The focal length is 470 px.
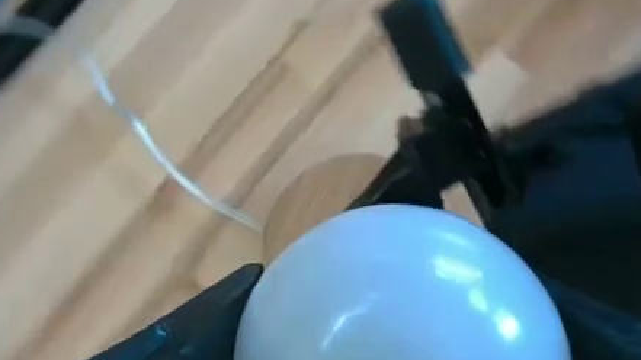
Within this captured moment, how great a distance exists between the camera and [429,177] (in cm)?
16.9

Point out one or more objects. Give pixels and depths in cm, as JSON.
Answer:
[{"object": "white lightbulb", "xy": [401, 328], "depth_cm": 7.2}]

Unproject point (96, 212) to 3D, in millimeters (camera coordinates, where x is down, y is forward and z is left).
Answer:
(25, 358, 169)

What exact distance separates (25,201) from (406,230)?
0.36m

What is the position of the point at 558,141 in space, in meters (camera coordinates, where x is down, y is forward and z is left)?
(-0.011, 0.136, -0.070)

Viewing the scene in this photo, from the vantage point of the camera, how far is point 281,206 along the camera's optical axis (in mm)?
370

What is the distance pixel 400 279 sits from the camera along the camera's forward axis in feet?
0.25

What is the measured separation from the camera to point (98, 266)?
0.35 metres

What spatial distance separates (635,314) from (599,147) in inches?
1.80

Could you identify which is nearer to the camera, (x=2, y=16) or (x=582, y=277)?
(x=582, y=277)

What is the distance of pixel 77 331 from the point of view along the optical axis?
0.35 meters

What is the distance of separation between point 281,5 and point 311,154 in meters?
0.12

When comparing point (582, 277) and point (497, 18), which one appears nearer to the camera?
point (582, 277)

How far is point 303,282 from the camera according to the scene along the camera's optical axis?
80mm

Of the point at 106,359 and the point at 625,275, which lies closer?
the point at 106,359

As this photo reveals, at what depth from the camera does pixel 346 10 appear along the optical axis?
0.39m

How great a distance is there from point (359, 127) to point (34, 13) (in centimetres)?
26.3

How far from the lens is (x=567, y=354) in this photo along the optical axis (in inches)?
2.90
